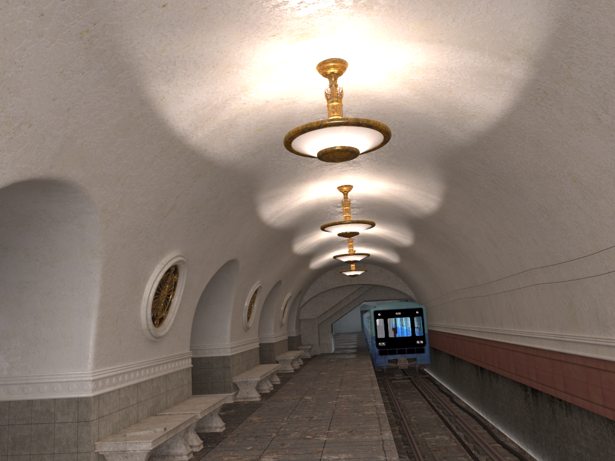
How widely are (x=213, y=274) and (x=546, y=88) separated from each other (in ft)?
20.9

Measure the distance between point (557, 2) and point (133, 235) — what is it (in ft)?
14.9

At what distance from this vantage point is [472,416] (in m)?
13.2

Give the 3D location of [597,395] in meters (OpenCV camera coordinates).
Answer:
(3.50, 1.99, 6.41)

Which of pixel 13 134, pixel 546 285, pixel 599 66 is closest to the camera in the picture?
pixel 13 134

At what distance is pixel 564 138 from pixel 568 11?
1657 mm

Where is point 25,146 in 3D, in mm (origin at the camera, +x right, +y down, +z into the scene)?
(-1959, -586, 3700)

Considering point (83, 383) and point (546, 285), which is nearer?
point (83, 383)

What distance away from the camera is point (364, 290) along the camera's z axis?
83.2 ft

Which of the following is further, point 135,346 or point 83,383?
point 135,346

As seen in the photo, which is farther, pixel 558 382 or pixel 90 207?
pixel 558 382

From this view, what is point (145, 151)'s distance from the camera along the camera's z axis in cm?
504

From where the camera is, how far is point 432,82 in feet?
17.3

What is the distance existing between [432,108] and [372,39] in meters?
1.51

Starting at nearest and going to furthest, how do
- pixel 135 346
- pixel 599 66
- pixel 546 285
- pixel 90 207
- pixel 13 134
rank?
pixel 13 134 < pixel 599 66 < pixel 90 207 < pixel 135 346 < pixel 546 285

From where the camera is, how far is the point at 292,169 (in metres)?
8.09

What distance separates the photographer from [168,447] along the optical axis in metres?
6.64

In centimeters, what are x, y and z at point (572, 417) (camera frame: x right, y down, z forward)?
(374, 264, 753)

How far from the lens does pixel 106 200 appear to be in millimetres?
4995

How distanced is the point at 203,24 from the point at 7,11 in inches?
55.4

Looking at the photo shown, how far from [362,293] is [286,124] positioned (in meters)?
20.0

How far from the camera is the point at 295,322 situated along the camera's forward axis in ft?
76.6

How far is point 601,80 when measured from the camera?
3.94 m
